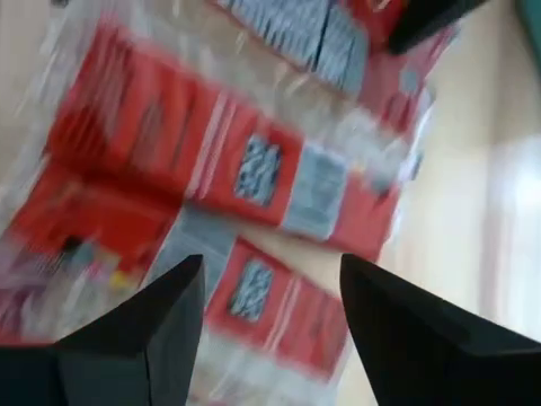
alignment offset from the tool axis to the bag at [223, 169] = 0.02 m to the left and 0.02 m up
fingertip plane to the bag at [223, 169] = 0.03 m
